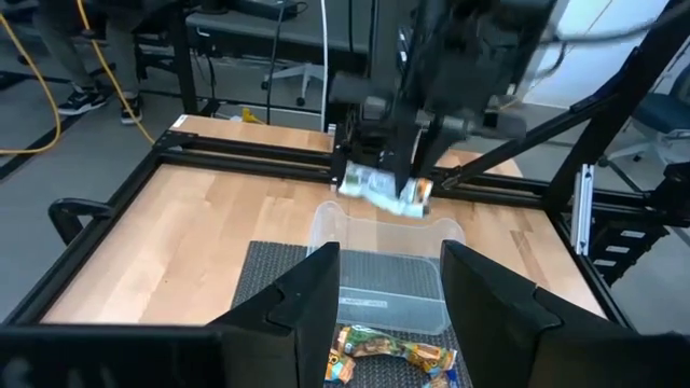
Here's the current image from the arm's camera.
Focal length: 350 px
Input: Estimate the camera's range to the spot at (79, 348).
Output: ~3.6 centimeters
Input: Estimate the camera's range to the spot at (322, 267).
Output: ~8.4 centimeters
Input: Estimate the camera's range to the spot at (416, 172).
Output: ~33.7 centimeters
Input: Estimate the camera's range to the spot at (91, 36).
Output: ~152.1 centimeters
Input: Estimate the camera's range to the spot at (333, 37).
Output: ~81.8 centimeters
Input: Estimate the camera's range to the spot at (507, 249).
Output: ~56.8 centimeters
